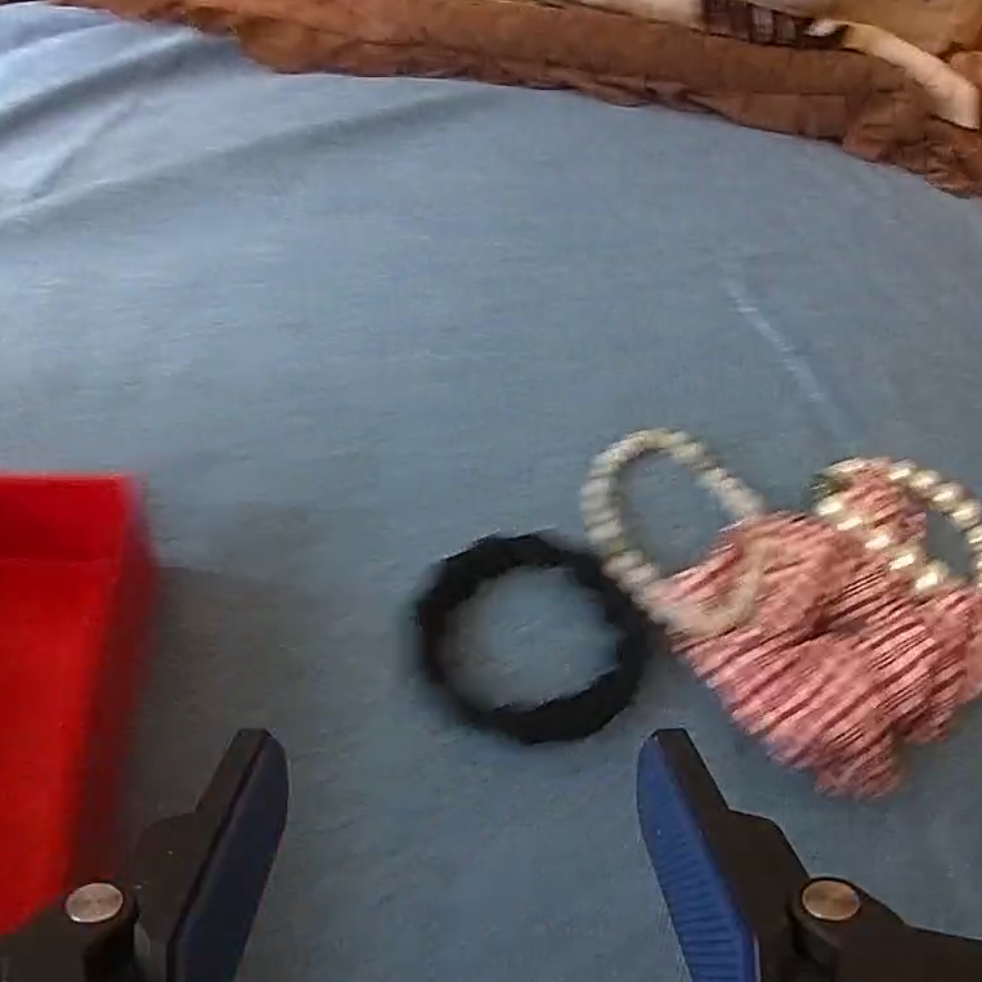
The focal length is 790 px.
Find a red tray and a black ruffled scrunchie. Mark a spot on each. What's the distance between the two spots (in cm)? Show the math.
Red tray: pixel (37, 569), depth ~ 18.3 cm
Black ruffled scrunchie: pixel (588, 709), depth ~ 17.5 cm
Difference in the image plane ~ 14.2 cm
Depth difference = 18.3 - 17.5 = 0.8 cm
Straight-line distance = sqrt(difference in the image plane**2 + depth difference**2) = sqrt(14.2**2 + 0.8**2) = 14.2 cm
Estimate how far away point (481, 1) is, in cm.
33.4
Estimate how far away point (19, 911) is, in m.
0.137
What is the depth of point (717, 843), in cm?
8.5
